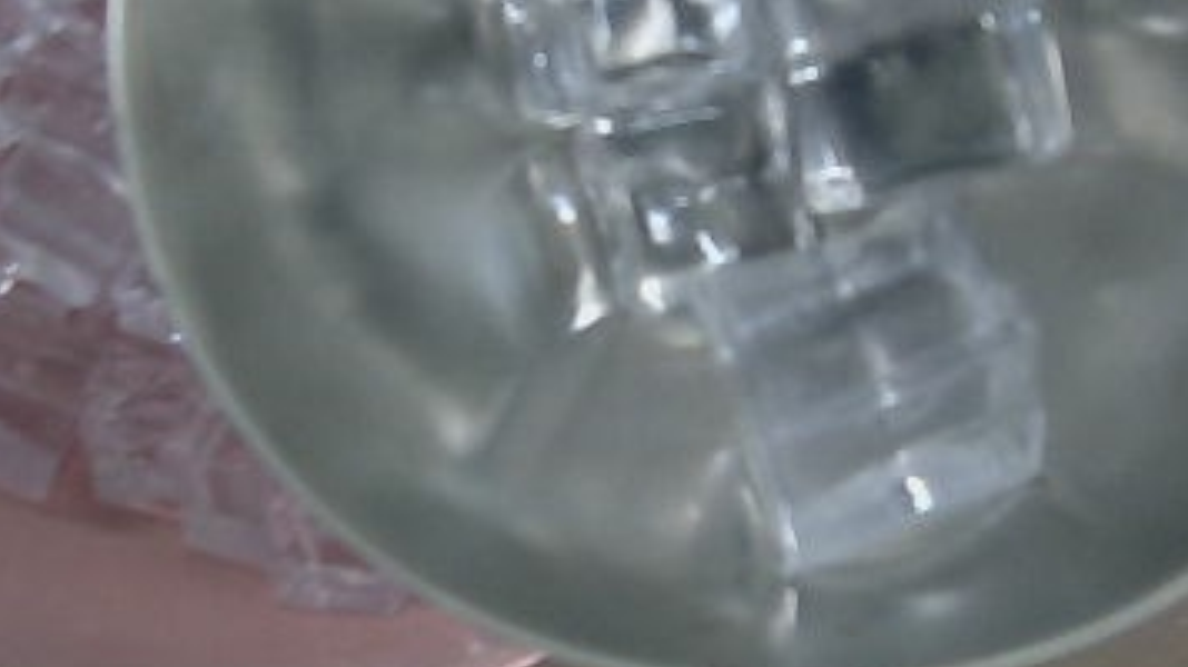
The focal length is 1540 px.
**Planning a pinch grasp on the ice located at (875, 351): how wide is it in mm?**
25 mm

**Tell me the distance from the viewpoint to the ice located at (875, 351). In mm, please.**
131 mm

